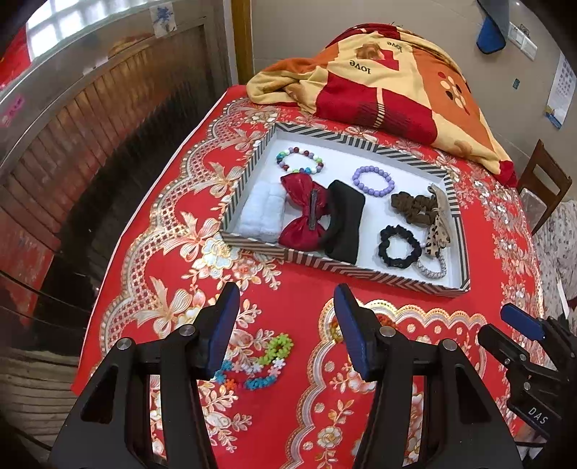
Input: How far is the striped-rim white tray at (364, 269) from me, looking through this camera in metres? Return JSON.
Output: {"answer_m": 0.225}
Input: what is distance of the folded red-and-yellow blanket at (390, 79) to the camera
Use metres. Return JSON.
Output: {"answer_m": 0.391}
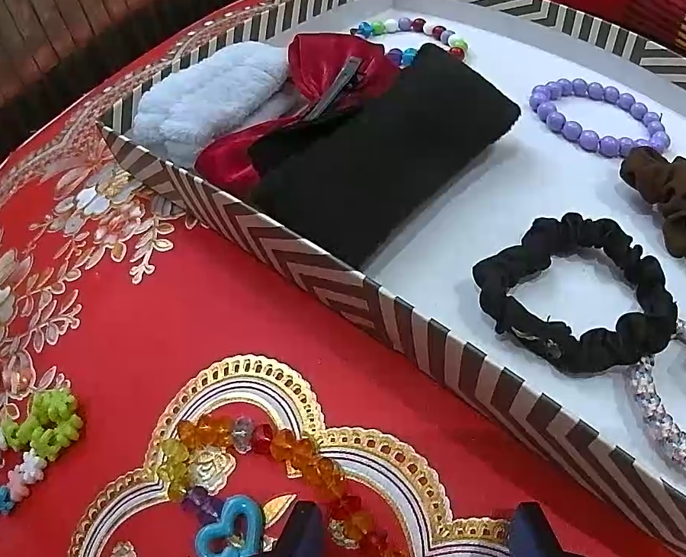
Input: How far is the striped tray at (405, 320) from me, looking through this camera in metres? Return JSON.
Output: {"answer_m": 0.115}
Input: what is distance of the blue heart charm at (206, 540) to the camera
Use metres. Return JSON.
Output: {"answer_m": 0.114}
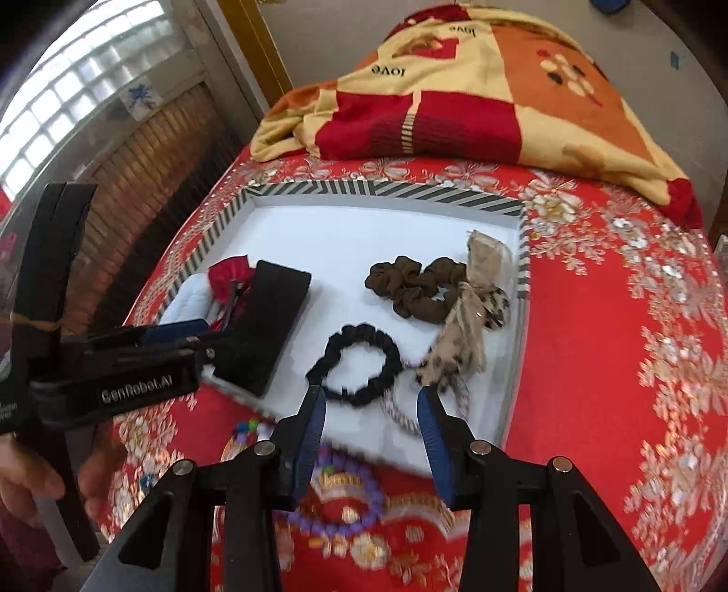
Input: How far is the cloth at (592, 364) from me, looking through this camera in metres? Return JSON.
Output: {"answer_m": 0.165}
Input: what is distance of the black scrunchie at (355, 364) to the camera
Use metres. Return JSON.
Output: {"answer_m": 0.208}
